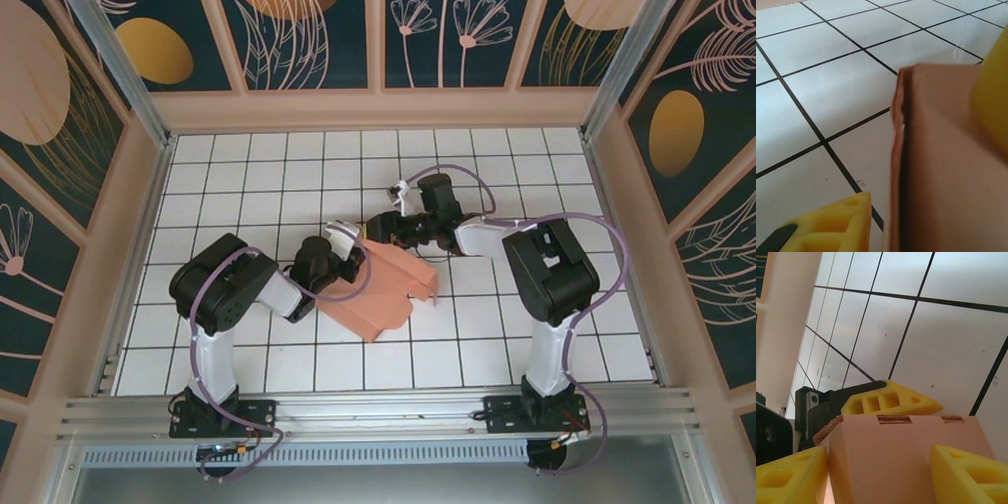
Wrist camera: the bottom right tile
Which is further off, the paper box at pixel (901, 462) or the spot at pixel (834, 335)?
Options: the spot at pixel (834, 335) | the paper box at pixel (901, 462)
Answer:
the spot at pixel (834, 335)
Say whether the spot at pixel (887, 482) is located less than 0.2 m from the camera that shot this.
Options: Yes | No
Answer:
Yes
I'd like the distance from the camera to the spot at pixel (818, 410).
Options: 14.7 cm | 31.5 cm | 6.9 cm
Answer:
14.7 cm
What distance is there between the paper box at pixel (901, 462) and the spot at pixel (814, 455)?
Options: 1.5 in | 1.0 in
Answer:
1.5 in
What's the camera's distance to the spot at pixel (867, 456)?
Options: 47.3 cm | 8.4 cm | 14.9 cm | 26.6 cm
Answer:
8.4 cm
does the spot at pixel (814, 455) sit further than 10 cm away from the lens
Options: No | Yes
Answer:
No
